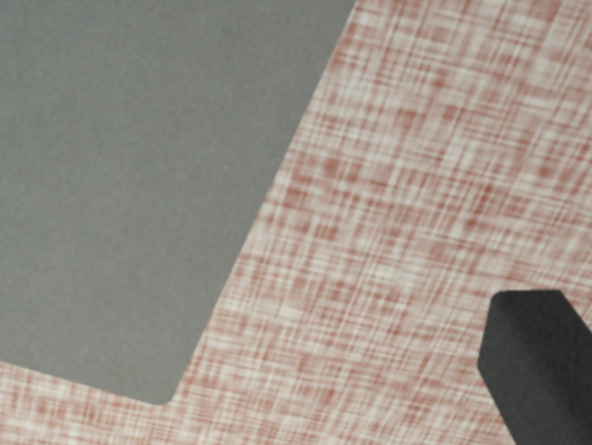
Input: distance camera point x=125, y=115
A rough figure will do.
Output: It's roughly 361 mm from the lens.
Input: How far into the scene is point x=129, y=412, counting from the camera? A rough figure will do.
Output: I'd say 460 mm.
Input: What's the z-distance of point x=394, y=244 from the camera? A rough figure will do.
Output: It's roughly 416 mm from the lens.
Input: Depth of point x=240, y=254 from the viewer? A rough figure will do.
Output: Somewhere near 410 mm.
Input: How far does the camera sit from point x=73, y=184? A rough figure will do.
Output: Somewhere near 376 mm.
